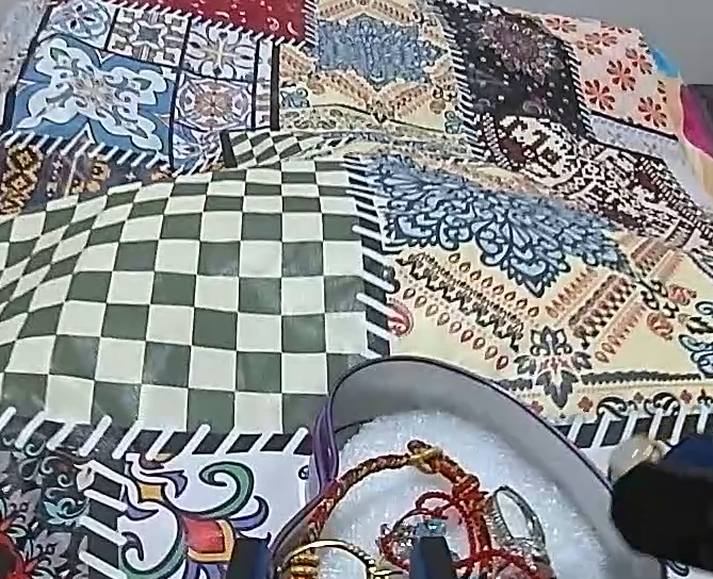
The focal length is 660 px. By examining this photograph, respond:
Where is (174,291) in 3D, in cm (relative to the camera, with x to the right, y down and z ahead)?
(-6.2, 0.0, 21.8)

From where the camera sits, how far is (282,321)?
0.222 meters

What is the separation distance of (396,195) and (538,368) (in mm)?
99

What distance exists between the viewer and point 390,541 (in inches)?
5.73

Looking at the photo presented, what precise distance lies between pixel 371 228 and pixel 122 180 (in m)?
0.248

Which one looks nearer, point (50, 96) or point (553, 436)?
point (553, 436)

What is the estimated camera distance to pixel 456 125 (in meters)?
0.572

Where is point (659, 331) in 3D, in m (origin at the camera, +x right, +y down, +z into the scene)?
(0.118, 0.013, 0.236)

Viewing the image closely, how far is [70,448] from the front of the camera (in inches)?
6.92

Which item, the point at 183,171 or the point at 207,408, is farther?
the point at 183,171

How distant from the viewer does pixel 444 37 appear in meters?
0.637

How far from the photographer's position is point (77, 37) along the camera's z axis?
0.487m

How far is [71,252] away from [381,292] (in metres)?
0.116

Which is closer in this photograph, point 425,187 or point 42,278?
point 42,278

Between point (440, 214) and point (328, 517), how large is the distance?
15.3 centimetres

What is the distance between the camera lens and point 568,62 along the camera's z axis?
668 mm

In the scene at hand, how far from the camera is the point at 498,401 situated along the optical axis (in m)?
0.182

